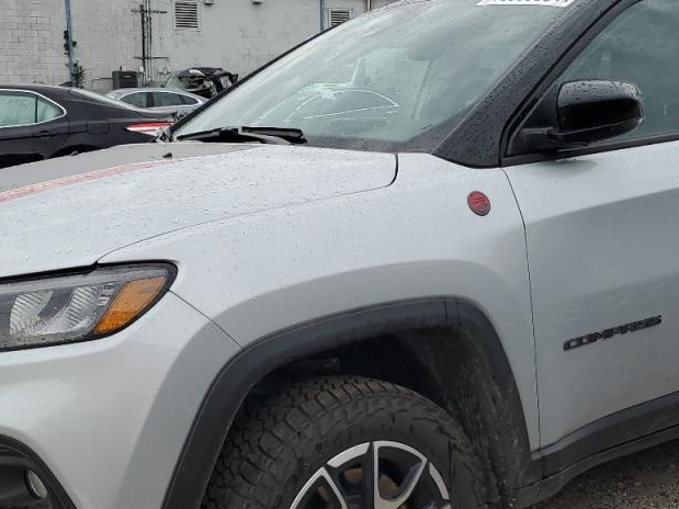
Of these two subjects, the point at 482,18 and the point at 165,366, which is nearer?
the point at 165,366

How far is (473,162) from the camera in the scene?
8.74ft

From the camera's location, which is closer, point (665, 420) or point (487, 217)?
point (487, 217)

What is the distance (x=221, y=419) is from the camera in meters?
2.16

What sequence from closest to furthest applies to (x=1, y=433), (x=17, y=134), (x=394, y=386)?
(x=1, y=433)
(x=394, y=386)
(x=17, y=134)

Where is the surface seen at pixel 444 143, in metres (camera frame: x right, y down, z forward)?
(0.27, -0.28, 2.70)

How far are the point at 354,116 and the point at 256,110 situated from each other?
54 centimetres

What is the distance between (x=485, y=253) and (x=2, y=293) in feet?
3.54

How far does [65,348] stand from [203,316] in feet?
0.87

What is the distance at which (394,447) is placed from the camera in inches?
93.4

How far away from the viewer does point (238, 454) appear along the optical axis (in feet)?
7.34

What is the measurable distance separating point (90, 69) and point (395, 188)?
35631 mm

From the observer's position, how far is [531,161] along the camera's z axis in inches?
107

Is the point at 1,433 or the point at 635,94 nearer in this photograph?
the point at 1,433

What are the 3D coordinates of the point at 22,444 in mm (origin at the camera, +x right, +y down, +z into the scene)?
(-593, 359, 2045)

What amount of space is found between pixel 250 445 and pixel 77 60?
117 ft

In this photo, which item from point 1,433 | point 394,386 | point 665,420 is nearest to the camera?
point 1,433

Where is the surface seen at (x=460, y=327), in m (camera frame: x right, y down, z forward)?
(0.28, 0.17, 2.50)

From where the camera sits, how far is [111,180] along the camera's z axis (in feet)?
8.66

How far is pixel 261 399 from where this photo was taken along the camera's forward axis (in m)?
2.36

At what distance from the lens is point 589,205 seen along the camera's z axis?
275 centimetres

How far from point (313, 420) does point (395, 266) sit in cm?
40

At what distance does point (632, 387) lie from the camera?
2909 millimetres
